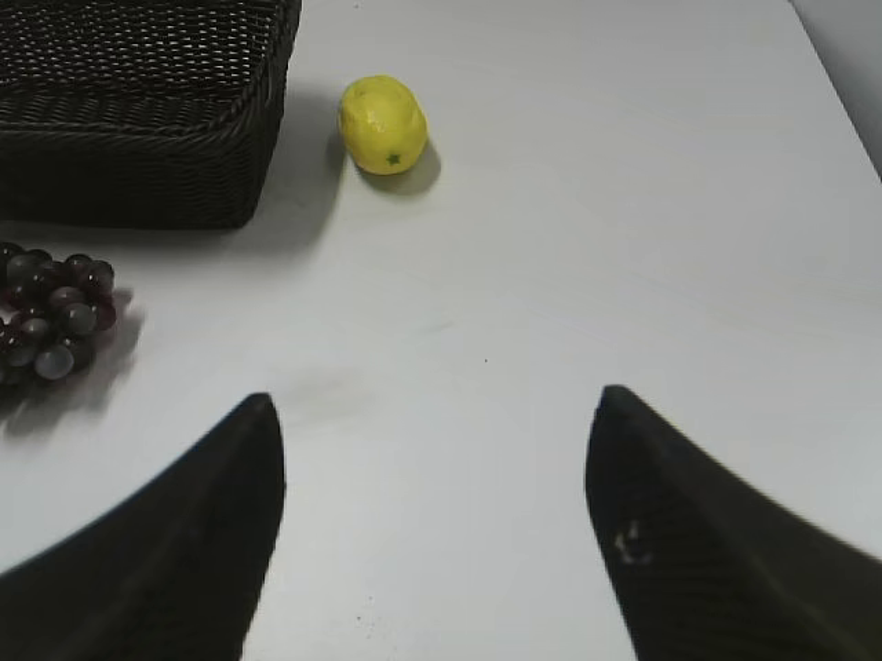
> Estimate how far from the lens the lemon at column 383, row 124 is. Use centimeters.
The depth is 47.6 cm.
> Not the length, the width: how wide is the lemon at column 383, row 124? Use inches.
About 2.4 in.
